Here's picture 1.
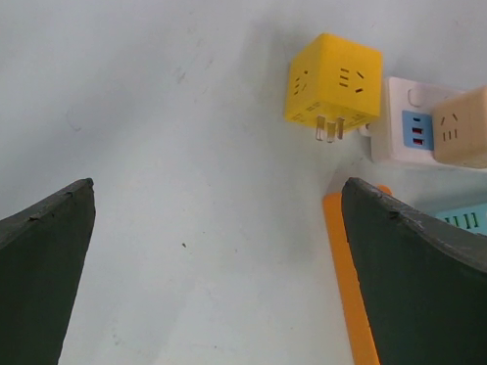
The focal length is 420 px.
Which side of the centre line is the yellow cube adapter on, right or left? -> right
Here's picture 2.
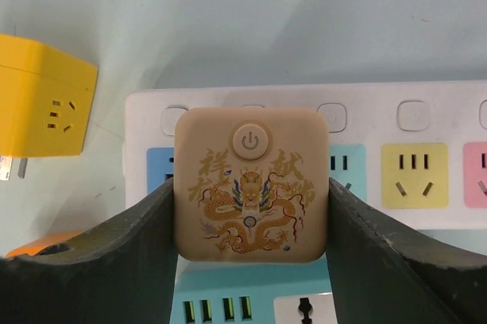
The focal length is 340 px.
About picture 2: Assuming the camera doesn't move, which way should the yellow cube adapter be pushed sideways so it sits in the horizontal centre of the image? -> right
